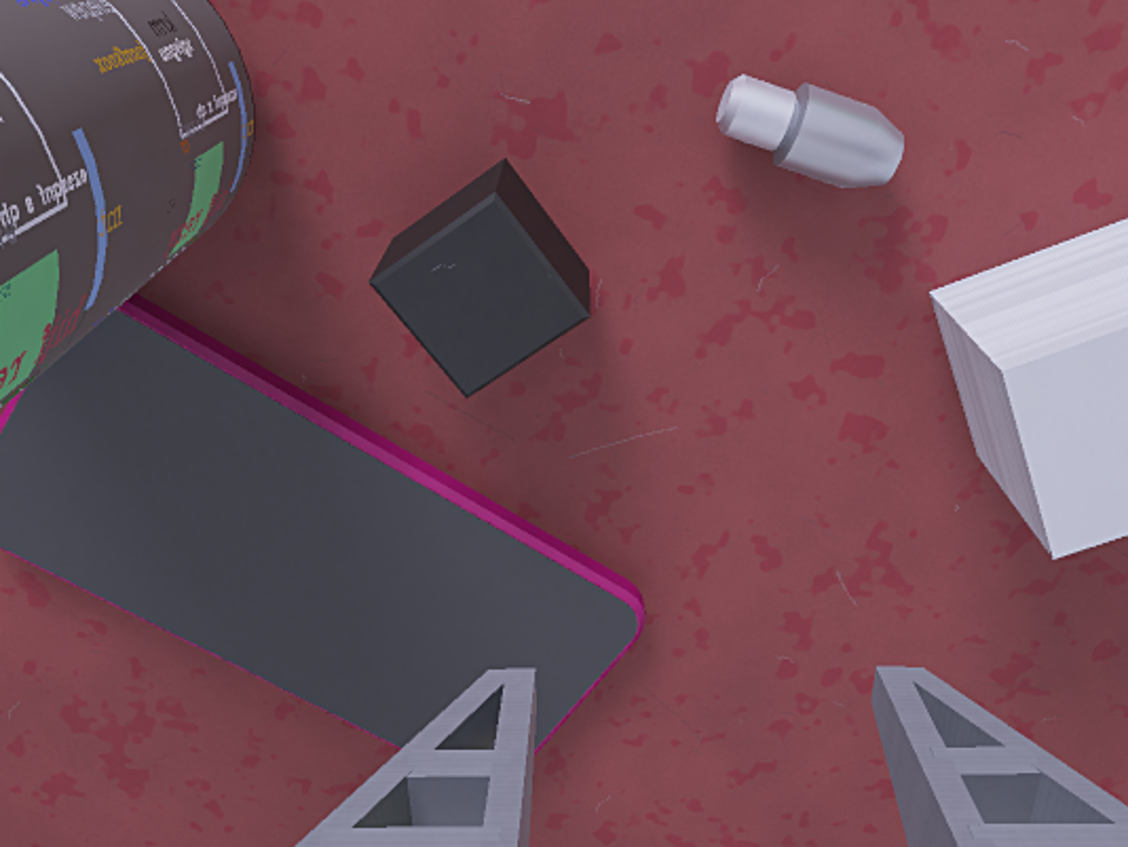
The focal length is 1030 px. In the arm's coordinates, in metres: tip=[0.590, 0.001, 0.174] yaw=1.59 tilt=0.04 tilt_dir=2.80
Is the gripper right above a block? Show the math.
Block: pixel (484, 279)
Going straight down, the gripper lands at: (634, 251)
Gap right in the image ≈ -0.030 m
Gap up in the image ≈ 0.004 m
Image right, in the arm's axes = (cos(yaw), sin(yaw)) = (cos(1.59), sin(1.59)) = (-0.019, 1.000)
Image up, in the arm's axes = (-sin(yaw), cos(yaw)) = (-1.000, -0.019)
Move = gap right * image right + gap up * image up = -0.030 * (-0.019, 1.000) + 0.004 * (-1.000, -0.019) = (-0.003, -0.030) m
Goal = tip + move = (0.590, 0.001) + (-0.003, -0.030) = (0.587, -0.029) m
Distance to move = sqrt((-0.003)^2 + (-0.030)^2) = 0.030 m
Lined up (within 0.02 m)? 0.030 >= 0.02, so no
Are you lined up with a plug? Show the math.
Plug: pixel (814, 132)
Going straight down, the gripper lands at: (634, 251)
Gap right in the image ≈ 0.033 m
Gap up in the image ≈ 0.028 m
Image right, in the arm's axes = (cos(yaw), sin(yaw)) = (cos(1.59), sin(1.59)) = (-0.019, 1.000)
Image up, in the arm's axes = (-sin(yaw), cos(yaw)) = (-1.000, -0.019)
Move = gap right * image right + gap up * image up = 0.033 * (-0.019, 1.000) + 0.028 * (-1.000, -0.019) = (-0.029, 0.032) m
Goal = tip + move = (0.590, 0.001) + (-0.029, 0.032) = (0.561, 0.033) m
Distance to move = sqrt((-0.029)^2 + 0.032^2) = 0.043 m
Lined up (within 0.02 m)? 0.043 >= 0.02, so no
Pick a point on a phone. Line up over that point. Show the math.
Phone: pixel (286, 533)
Going straight down, the gripper lands at: (634, 251)
Gap right in the image ≈ -0.081 m
Gap up in the image ≈ -0.065 m
Image right, in the arm's axes = (cos(yaw), sin(yaw)) = (cos(1.59), sin(1.59)) = (-0.019, 1.000)
Image up, in the arm's axes = (-sin(yaw), cos(yaw)) = (-1.000, -0.019)
Move = gap right * image right + gap up * image up = -0.081 * (-0.019, 1.000) + (-0.065) * (-1.000, -0.019) = (0.067, -0.080) m
Goal = tip + move = (0.590, 0.001) + (0.067, -0.080) = (0.657, -0.079) m
Distance to move = sqrt(0.067^2 + (-0.080)^2) = 0.104 m
Lined up before moving (within 0.02 m)? 0.104 >= 0.02, so no
